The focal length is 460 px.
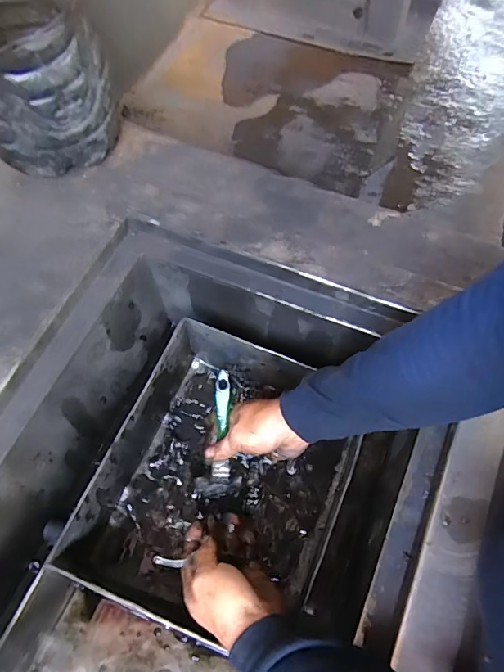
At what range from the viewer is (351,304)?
53.8cm

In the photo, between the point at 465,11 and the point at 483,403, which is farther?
the point at 465,11

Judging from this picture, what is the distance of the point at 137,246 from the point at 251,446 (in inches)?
11.32

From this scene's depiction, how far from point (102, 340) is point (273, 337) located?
225 millimetres

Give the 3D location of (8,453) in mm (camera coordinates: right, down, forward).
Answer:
(-254, 128, 472)

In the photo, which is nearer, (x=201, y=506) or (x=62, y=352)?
(x=62, y=352)

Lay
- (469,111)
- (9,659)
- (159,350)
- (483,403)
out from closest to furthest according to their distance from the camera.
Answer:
(483,403), (9,659), (159,350), (469,111)

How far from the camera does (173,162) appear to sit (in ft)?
2.044

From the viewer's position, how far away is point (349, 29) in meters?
0.944

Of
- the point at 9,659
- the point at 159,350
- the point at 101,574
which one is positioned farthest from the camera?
the point at 159,350

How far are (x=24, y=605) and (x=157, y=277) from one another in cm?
40.9

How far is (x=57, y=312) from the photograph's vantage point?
0.517m

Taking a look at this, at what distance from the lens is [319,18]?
37.89 inches

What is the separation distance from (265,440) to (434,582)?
0.694 ft

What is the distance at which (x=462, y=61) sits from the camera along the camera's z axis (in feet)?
3.070

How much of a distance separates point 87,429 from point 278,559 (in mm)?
301

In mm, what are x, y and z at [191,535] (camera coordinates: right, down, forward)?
(-66, 227, 483)

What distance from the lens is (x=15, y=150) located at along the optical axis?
559 millimetres

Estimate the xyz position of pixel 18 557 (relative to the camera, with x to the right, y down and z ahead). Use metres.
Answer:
(-0.295, 0.287, 0.554)

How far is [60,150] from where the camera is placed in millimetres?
561

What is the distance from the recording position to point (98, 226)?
573mm

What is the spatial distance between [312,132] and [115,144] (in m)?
0.366

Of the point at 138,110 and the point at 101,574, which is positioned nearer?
the point at 101,574
